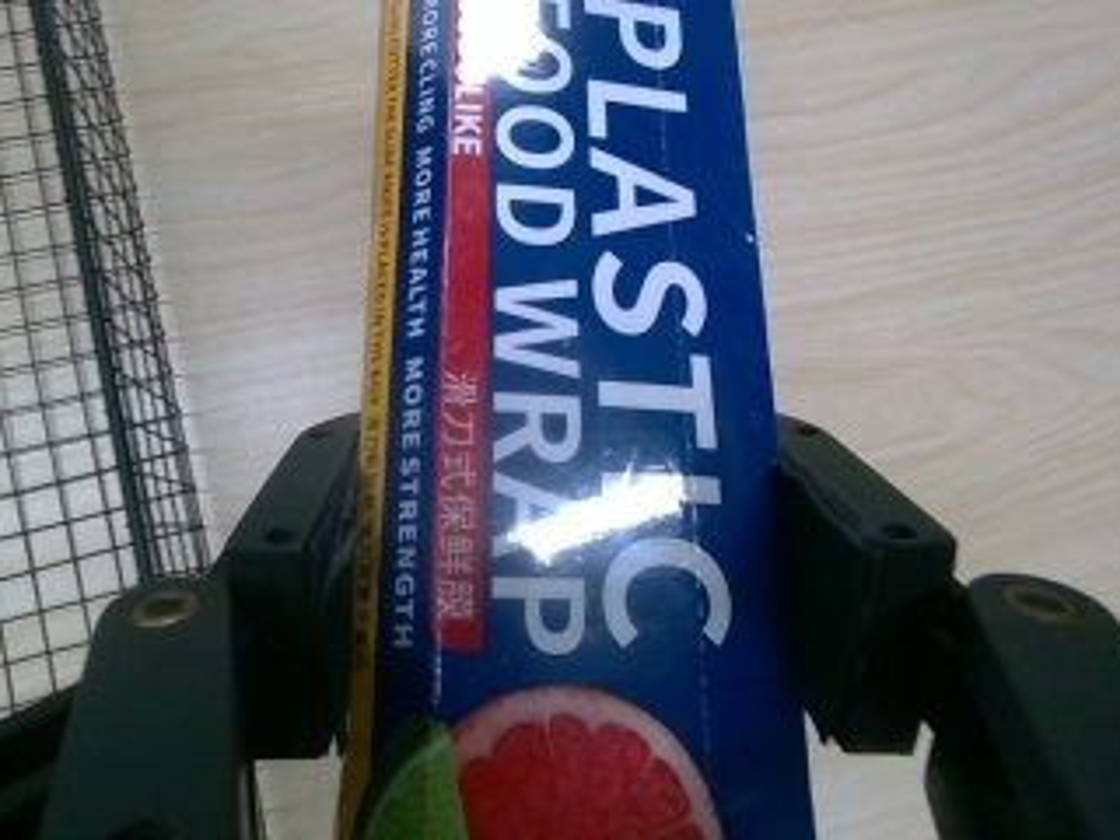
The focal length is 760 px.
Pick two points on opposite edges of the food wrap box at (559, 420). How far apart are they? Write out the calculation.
True size ≈ 4.8 cm
Edge pixels: (362, 420), (771, 420)
Size in the image = 771 - 362 = 409 px
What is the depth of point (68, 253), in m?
0.254
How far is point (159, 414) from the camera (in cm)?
25.1
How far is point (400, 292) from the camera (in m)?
0.089
